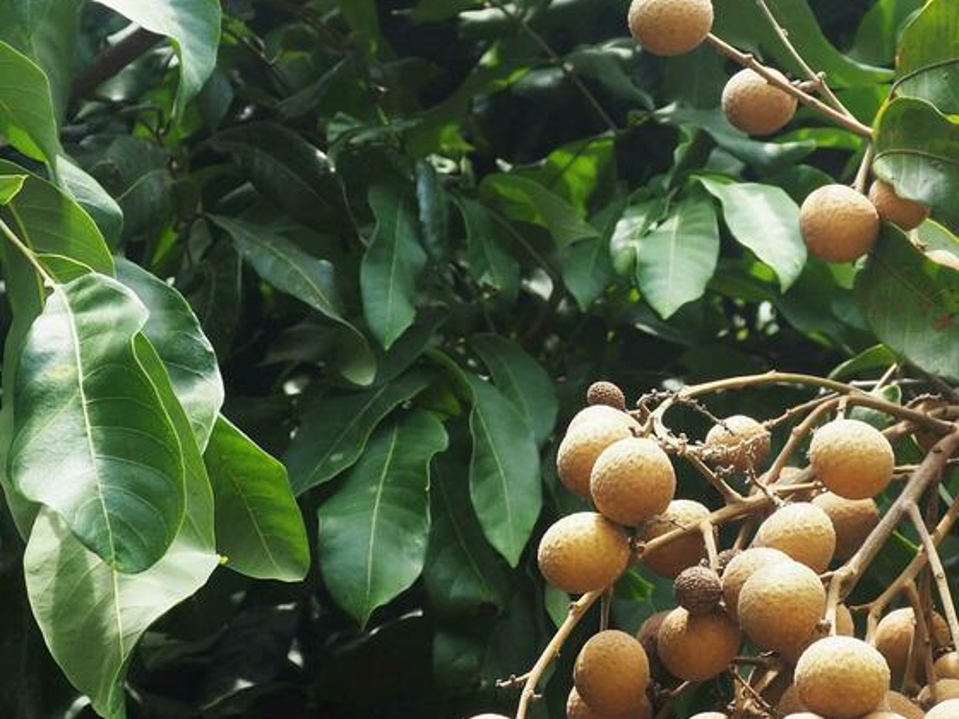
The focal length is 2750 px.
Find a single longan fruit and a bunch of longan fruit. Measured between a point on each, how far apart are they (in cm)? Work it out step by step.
Single longan fruit: at (781, 606), depth ≈ 73.2 cm
Bunch of longan fruit: at (752, 689), depth ≈ 76.8 cm
Difference across the image ≈ 2.5 cm
Depth difference = 76.8 − 73.2 = 3.6 cm
Distance = √(difference across the image² + depth difference²) = √(2.5² + 3.6²) = 4.4 cm
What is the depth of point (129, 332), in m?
0.719
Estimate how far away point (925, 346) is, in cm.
83.9
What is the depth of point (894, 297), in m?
0.843
